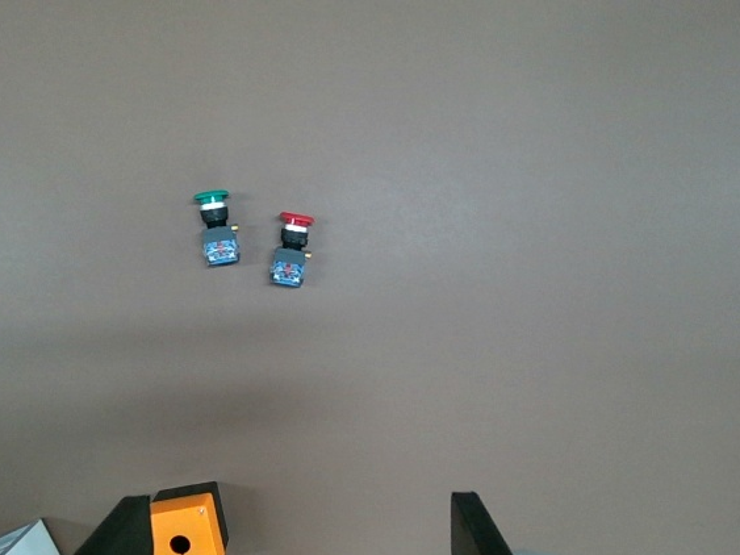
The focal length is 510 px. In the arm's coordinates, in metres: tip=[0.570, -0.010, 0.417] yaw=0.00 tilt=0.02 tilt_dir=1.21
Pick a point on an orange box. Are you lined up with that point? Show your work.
Orange box: at (188, 518)
Going straight down, the gripper lands at: (319, 335)
Gap right in the picture: about -0.143 m
Gap up in the picture: about -0.187 m
Picture right, in the arm's axes = (cos(yaw), sin(yaw)) = (cos(0.00), sin(0.00)) = (1.000, 0.000)
Picture up, in the arm's axes = (-sin(yaw), cos(yaw)) = (0.000, 1.000)
Move = gap right * picture right + gap up * picture up = -0.143 * (1.000, 0.000) + (-0.187) * (0.000, 1.000) = (-0.143, -0.187) m
Goal = tip + move = (0.570, -0.010) + (-0.143, -0.187) = (0.427, -0.197) m
Distance to move = sqrt((-0.143)^2 + (-0.187)^2) = 0.235 m
Lined up (within 0.02 m)? 0.235 >= 0.02, so no
